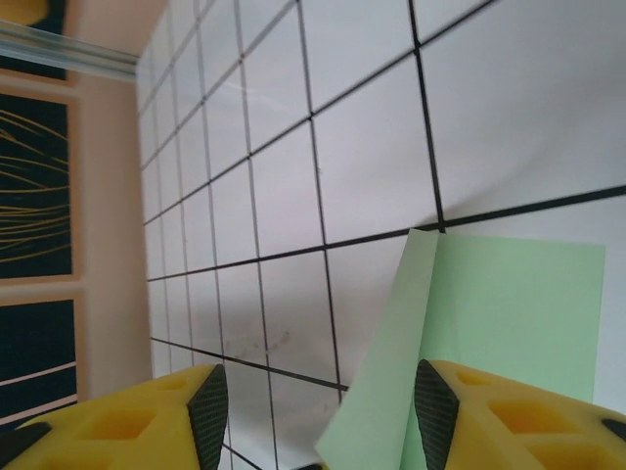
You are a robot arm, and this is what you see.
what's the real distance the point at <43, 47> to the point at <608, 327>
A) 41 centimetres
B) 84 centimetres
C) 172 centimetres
B)

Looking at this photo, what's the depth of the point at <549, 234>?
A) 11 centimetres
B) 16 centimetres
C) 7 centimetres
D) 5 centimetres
B)

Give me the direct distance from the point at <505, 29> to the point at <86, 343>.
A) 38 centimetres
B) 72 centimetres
B)

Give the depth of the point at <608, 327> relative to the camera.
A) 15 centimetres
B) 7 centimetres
A)

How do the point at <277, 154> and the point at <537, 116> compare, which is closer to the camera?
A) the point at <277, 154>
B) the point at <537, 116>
B)

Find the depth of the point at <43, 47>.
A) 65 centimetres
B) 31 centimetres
A)

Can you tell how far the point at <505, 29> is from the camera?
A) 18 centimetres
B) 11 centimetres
A)

